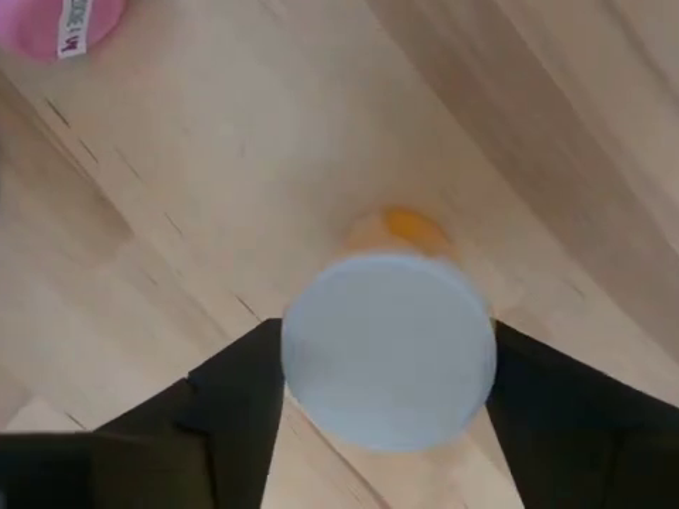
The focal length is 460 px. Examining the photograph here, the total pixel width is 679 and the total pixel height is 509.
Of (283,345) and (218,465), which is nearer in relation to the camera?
(218,465)

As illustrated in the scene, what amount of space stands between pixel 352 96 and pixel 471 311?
85mm

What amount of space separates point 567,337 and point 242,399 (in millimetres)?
127

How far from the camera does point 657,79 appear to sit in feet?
0.43

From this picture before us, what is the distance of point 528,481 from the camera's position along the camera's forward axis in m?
0.08

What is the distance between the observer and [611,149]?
137 mm

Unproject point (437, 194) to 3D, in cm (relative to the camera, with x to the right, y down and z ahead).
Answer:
(3.2, -1.9, 14.9)

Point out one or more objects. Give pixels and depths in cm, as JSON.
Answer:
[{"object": "white-capped orange bottle", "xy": [388, 347], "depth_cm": 9.0}]

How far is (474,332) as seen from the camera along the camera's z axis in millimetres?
88

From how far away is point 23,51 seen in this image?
0.13 meters

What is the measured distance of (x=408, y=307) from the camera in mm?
89

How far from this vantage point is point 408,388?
9.1 centimetres

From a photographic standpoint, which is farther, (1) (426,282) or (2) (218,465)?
(1) (426,282)

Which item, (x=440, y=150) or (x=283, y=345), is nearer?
(x=283, y=345)

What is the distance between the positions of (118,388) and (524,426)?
0.550ft

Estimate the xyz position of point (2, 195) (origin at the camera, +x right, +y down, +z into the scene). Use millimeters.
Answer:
(-127, -22, 173)

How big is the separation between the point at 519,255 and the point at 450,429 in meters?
0.08

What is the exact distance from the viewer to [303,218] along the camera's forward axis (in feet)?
0.52
